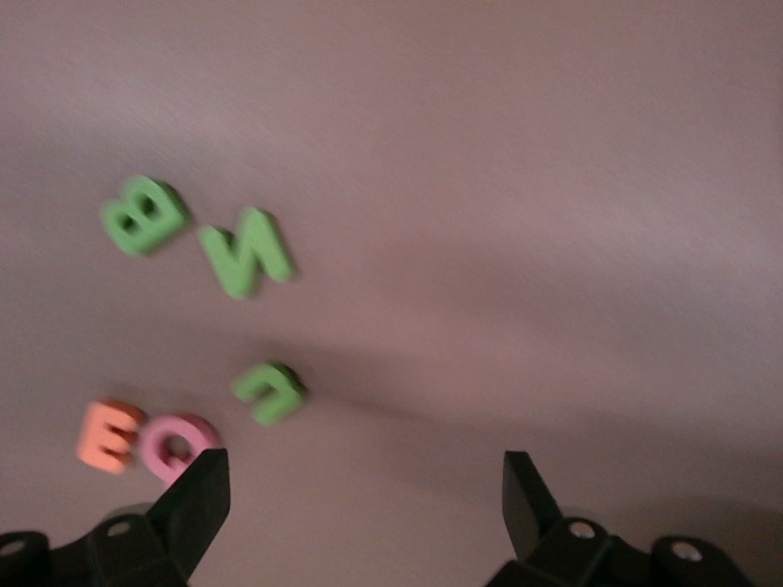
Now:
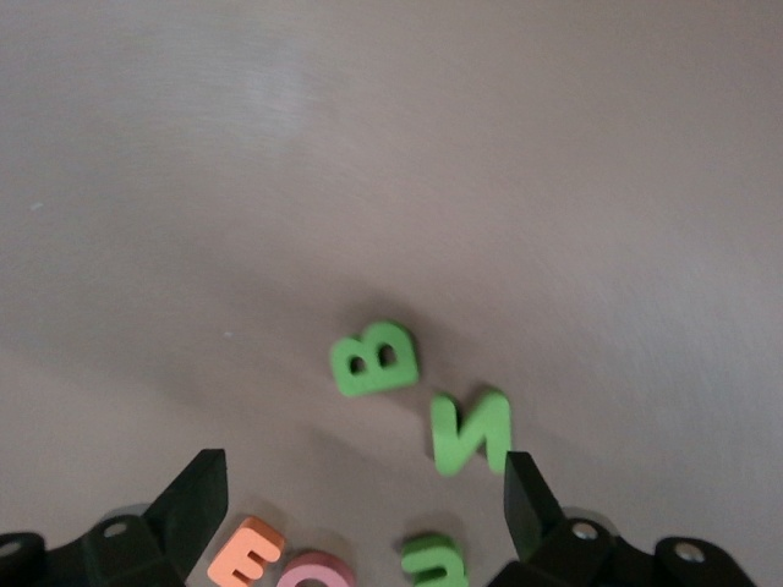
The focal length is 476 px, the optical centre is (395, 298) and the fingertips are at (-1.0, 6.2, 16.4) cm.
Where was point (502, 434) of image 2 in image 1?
[269, 245]
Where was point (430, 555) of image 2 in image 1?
[255, 377]
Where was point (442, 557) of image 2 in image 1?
[263, 375]
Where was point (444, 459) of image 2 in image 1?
[231, 283]
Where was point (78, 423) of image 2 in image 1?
out of view
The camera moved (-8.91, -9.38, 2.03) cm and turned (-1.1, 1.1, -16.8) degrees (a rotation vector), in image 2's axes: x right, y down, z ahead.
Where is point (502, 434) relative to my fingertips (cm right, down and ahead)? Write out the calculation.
Same point in image 1: (269, 245)
Lens distortion: small
Corrected for the turn = (269, 245) rotated by (1.1, -1.1, 16.8) degrees = (281, 200)
Shift in y = 200 − 434 = -234 px
Pixels from centre = 200 − 298 = -98 px
Depth = (focal length × move down − pixels from centre × move ahead) / shift = (476 × (-9.38) − (-98) × 2.03) / (-234) = (-4464.88 − (-198.94)) / (-234) = -4265.94 / (-234) = 18.2 cm
Right of the camera = (x − centre x) × depth / focal length = (502 − 395) × 18.2 / 476 = 4.1 cm
Down from the camera = (y − centre y) × depth / focal length = (434 − 298) × 18.2 / 476 = 5.2 cm
From the fingertips = (right, down, depth) − fingertips = (4.1, 5.2, 18.2) − (-1.0, 6.2, 16.4) = (5.1, -1.0, 1.8) cm
Between the fingers? no
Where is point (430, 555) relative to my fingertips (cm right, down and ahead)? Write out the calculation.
Same point in image 1: (255, 377)
Lens distortion: small
Corrected for the turn = (255, 377) rotated by (1.1, -1.1, 16.8) degrees = (230, 323)
Shift in y = 323 − 555 = -232 px
Pixels from centre = 323 − 298 = 25 px
Depth = (focal length × move down − pixels from centre × move ahead) / shift = (476 × (-9.38) − 25 × 2.03) / (-232) = (-4464.88 − 50.75) / (-232) = -4515.63 / (-232) = 19.5 cm
Right of the camera = (x − centre x) × depth / focal length = (430 − 395) × 19.5 / 476 = 1.4 cm
Down from the camera = (y − centre y) × depth / focal length = (555 − 298) × 19.5 / 476 = 10.5 cm
From the fingertips = (right, down, depth) − fingertips = (1.4, 10.5, 19.5) − (-1.0, 6.2, 16.4) = (2.4, 4.3, 3.1) cm
Between the fingers? no
